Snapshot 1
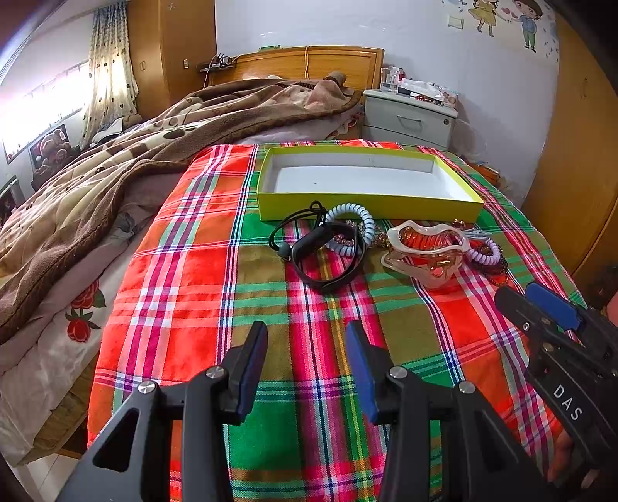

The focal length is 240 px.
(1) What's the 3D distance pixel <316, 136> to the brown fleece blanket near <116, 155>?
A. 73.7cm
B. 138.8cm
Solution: A. 73.7cm
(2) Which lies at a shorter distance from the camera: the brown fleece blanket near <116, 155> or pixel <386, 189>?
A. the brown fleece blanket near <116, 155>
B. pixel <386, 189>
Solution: B. pixel <386, 189>
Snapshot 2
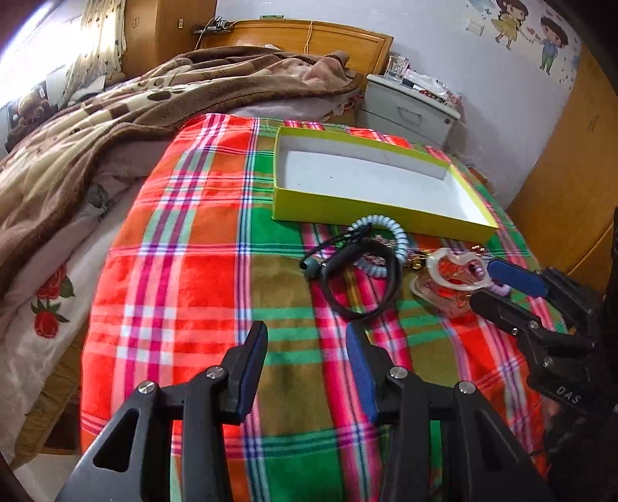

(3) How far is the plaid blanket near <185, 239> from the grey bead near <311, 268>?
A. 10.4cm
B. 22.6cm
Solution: A. 10.4cm
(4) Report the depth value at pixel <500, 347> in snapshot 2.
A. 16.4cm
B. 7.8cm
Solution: A. 16.4cm
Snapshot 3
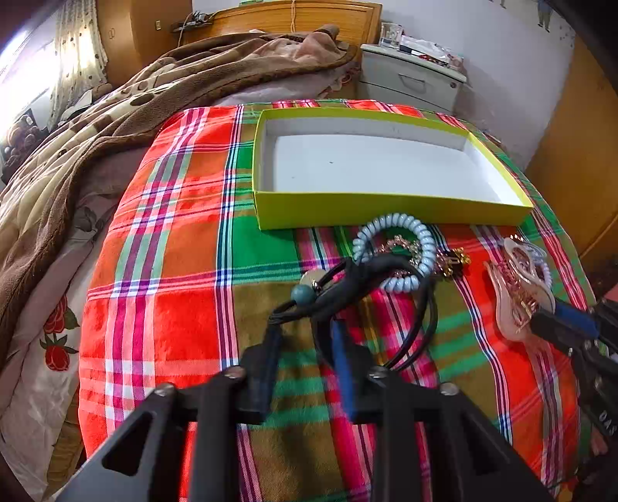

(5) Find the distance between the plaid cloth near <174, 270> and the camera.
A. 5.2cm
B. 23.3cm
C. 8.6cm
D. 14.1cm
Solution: D. 14.1cm
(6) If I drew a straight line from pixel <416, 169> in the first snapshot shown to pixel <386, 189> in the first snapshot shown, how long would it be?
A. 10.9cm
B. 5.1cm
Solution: A. 10.9cm
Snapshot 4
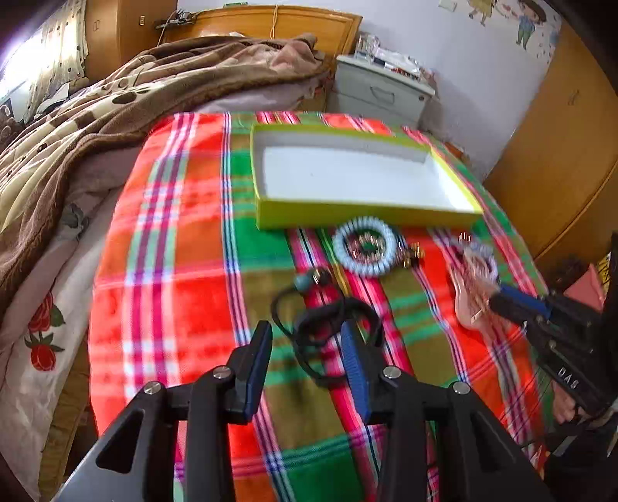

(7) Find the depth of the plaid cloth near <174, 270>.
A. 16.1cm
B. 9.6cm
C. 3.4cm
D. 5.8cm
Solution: A. 16.1cm
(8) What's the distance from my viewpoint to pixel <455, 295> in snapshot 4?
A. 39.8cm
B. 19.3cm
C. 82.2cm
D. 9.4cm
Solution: B. 19.3cm
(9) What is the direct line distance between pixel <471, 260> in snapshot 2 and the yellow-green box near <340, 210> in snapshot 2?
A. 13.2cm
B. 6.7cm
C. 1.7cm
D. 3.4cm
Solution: A. 13.2cm
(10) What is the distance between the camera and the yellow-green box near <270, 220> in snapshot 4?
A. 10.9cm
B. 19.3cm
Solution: B. 19.3cm
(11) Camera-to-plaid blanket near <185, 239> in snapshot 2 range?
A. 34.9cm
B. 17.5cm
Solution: B. 17.5cm
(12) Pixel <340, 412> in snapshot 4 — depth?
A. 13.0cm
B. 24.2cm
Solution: A. 13.0cm
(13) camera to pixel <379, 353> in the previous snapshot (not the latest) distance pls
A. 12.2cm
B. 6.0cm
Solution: A. 12.2cm
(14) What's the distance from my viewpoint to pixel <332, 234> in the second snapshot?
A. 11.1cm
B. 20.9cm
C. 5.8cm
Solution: B. 20.9cm
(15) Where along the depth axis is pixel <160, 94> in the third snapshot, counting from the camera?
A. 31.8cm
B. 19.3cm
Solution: A. 31.8cm
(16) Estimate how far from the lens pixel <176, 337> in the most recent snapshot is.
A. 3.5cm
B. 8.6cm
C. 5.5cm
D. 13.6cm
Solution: D. 13.6cm
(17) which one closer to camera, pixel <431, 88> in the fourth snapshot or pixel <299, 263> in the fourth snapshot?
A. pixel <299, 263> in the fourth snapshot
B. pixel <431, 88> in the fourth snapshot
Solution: A. pixel <299, 263> in the fourth snapshot
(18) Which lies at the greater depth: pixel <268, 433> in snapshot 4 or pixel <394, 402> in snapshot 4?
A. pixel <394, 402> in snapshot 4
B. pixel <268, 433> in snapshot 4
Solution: B. pixel <268, 433> in snapshot 4
